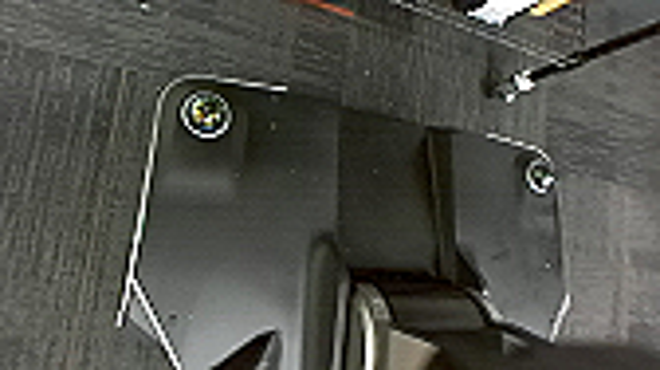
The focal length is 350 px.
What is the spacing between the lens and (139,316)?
36.4cm

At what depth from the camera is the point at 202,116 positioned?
1.344 ft

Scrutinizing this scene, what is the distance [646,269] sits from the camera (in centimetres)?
112.8

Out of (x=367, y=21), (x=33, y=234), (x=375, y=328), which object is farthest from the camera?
(x=367, y=21)

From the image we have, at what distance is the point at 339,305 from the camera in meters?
0.389

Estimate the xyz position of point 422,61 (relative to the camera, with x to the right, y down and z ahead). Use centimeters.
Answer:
(23.8, -32.8, 86.3)

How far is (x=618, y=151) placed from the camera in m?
1.108

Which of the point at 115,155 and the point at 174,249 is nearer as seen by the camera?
the point at 174,249

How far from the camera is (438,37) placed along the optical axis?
88.4cm

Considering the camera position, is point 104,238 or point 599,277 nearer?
point 104,238

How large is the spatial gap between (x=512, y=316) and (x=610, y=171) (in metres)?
0.870

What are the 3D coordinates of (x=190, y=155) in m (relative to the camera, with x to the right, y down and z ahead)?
(-0.154, -0.045, 0.402)

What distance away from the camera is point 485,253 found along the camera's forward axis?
527 millimetres

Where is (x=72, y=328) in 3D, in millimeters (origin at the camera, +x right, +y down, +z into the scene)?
(-420, 222, 581)

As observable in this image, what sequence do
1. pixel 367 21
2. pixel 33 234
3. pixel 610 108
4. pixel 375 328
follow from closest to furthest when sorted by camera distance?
pixel 375 328 < pixel 33 234 < pixel 367 21 < pixel 610 108

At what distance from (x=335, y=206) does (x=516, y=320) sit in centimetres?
33.3

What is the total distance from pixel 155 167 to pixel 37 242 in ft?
1.149

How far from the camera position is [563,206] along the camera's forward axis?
3.309 feet

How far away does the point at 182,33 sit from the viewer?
2.182 feet

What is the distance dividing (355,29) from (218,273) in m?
0.649

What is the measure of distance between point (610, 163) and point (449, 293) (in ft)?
3.369

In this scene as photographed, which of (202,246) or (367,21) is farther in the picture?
(367,21)

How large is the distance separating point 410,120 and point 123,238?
653 millimetres
